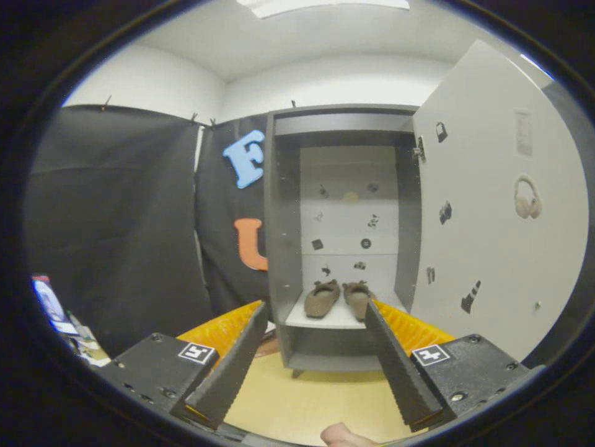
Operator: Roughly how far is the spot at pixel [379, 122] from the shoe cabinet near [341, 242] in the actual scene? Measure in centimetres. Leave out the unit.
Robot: 46.4
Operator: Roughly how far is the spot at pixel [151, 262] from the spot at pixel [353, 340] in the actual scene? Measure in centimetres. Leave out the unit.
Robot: 99.7
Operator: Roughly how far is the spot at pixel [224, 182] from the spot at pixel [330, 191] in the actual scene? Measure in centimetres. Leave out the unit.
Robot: 65.0
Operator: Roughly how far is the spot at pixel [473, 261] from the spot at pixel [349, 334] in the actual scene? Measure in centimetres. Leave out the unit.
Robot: 64.2
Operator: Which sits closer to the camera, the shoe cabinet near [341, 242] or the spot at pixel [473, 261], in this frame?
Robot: spot at pixel [473, 261]
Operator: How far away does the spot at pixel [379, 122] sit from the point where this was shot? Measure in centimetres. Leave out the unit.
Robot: 40.4
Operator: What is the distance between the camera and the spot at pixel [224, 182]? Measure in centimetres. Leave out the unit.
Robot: 104.6
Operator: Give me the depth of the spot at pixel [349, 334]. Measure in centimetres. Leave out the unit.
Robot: 65.1
